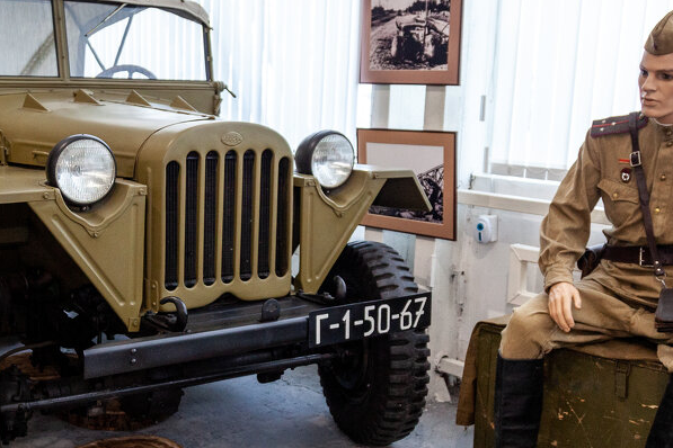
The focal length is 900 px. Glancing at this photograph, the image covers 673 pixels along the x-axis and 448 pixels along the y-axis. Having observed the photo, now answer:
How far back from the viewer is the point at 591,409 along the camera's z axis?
2.68 metres

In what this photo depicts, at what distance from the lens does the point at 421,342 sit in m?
3.17

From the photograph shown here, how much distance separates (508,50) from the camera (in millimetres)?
3623

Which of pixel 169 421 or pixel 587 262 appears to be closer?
pixel 587 262

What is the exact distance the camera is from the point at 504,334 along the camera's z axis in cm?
272

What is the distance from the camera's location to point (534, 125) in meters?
3.58

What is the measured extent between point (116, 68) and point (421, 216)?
1452 mm

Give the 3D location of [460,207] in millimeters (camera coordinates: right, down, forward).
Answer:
(502, -65, 3791)

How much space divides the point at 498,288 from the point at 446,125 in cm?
70

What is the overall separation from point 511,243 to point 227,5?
6.88 ft

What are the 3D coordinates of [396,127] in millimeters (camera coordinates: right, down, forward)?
(251, -415, 3972)

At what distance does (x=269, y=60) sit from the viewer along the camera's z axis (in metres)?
4.56

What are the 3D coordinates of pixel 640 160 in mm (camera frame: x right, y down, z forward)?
(860, -179, 2696)

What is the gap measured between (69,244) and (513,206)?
1.78 meters

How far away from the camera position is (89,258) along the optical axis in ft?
8.18

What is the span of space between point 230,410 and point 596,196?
1728mm

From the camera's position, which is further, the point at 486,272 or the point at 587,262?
the point at 486,272

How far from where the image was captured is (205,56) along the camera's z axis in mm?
4054

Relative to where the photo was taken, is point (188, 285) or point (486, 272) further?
point (486, 272)

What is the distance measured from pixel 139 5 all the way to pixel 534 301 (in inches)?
84.2

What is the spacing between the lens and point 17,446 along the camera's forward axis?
10.6 ft
